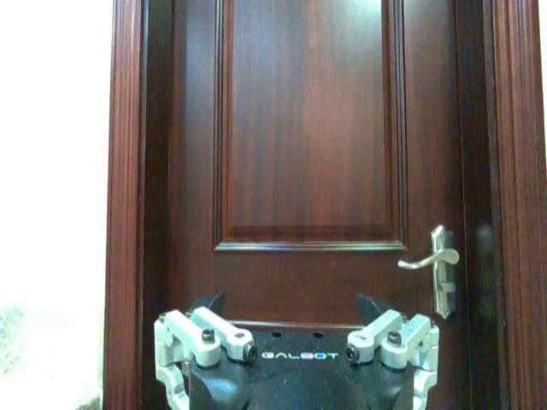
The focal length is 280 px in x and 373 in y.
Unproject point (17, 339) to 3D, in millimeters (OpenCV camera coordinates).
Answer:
(-623, 235, 655)

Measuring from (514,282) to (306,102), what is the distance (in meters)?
0.486

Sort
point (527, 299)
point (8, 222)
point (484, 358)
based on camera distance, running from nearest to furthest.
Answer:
point (527, 299)
point (484, 358)
point (8, 222)

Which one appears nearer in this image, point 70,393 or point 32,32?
point 70,393

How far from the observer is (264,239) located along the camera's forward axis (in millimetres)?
662

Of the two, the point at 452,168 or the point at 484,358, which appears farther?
the point at 452,168

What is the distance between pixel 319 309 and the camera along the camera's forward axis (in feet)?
2.095

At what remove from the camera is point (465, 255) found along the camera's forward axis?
1.961 feet

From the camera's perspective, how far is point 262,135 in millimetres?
674

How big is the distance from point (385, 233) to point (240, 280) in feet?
1.130

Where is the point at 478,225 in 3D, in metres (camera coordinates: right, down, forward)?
(0.404, 0.027, 0.561)

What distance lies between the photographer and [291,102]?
0.668 m

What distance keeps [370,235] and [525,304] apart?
27.8 centimetres

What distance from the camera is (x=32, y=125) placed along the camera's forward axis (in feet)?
2.215

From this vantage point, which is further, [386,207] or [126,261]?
[386,207]

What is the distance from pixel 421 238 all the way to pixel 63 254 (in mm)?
832

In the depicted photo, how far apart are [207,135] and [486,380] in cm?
71.1

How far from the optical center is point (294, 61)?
2.203 feet

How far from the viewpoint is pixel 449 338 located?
0.601 metres

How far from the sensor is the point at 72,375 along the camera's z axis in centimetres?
62.8

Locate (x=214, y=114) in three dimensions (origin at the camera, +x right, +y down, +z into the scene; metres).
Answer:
(-0.159, -0.176, 0.689)

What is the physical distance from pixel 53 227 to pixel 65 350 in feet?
0.718

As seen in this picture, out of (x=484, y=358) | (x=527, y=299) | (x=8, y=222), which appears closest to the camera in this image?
(x=527, y=299)
